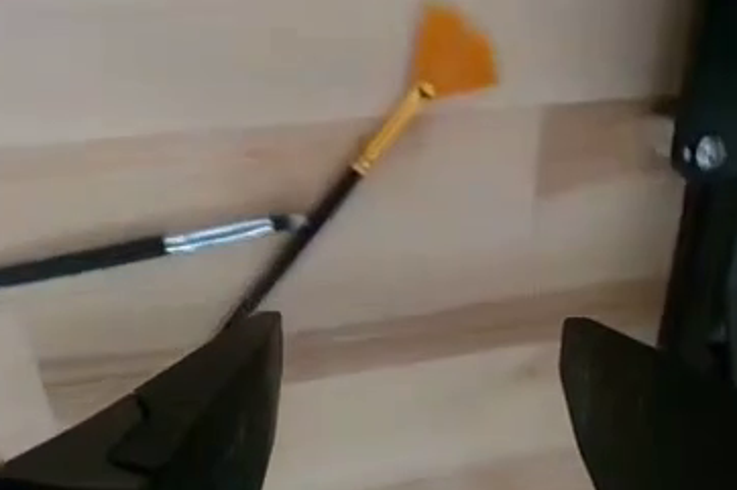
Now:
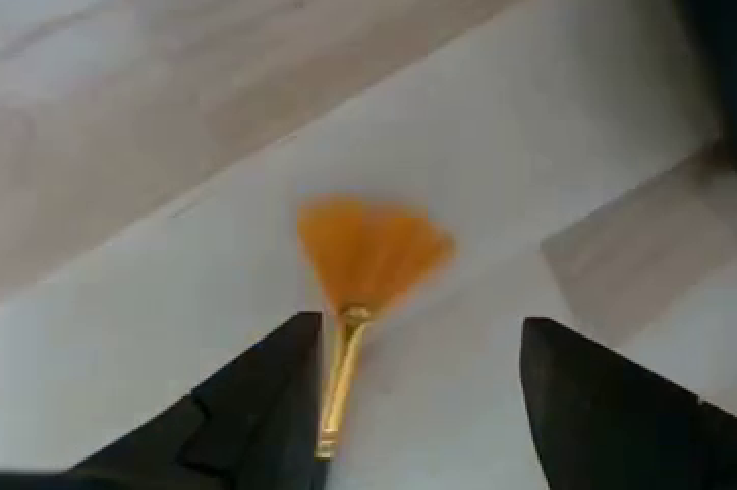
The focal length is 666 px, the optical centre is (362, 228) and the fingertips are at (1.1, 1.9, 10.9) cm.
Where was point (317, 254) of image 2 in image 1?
[421, 36]
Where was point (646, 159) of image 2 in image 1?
[622, 85]
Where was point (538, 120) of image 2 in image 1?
[579, 28]
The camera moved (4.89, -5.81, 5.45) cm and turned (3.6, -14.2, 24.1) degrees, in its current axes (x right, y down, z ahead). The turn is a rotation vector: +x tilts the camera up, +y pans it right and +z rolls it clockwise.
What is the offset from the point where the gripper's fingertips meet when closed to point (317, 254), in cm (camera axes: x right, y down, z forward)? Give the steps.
Match in image 1: (421, 36)
Lens distortion: small
Without the rotation = (421, 36) rotated by (-3.6, 14.2, -24.1) degrees = (508, 31)
Shift in y = 31 - 254 = -223 px
Pixels from centre = 31 - 228 = -197 px
Depth = (focal length * move down - pixels from centre * move ahead) / shift = (666 * (-5.81) - (-197) * 5.45) / (-223) = (-3869.46 - (-1073.65)) / (-223) = -2795.81 / (-223) = 12.5 cm
Right of the camera = (x - centre x) * depth / focal length = (317 - 362) * 12.5 / 666 = -0.8 cm
Down from the camera = (y - centre y) * depth / focal length = (254 - 228) * 12.5 / 666 = 0.5 cm
From the fingertips = (right, down, depth) - fingertips = (-0.8, 0.5, 12.5) - (1.1, 1.9, 10.9) = (-1.9, -1.4, 1.6) cm
Would the fingertips close on that exact spot? no
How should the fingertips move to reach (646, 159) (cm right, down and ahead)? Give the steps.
Match in image 1: (622, 85)
Lens distortion: small
Without the rotation = (622, 85) rotated by (-3.6, 14.2, -24.1) degrees = (738, -28)
Shift in y = -28 - 159 = -187 px
Pixels from centre = -28 - 228 = -256 px
Depth = (focal length * move down - pixels from centre * move ahead) / shift = (666 * (-5.81) - (-256) * 5.45) / (-187) = (-3869.46 - (-1395.2)) / (-187) = -2474.26 / (-187) = 13.2 cm
Right of the camera = (x - centre x) * depth / focal length = (646 - 362) * 13.2 / 666 = 5.6 cm
Down from the camera = (y - centre y) * depth / focal length = (159 - 228) * 13.2 / 666 = -1.4 cm
From the fingertips = (right, down, depth) - fingertips = (5.6, -1.4, 13.2) - (1.1, 1.9, 10.9) = (4.5, -3.3, 2.3) cm
Would the fingertips close on that exact spot? no
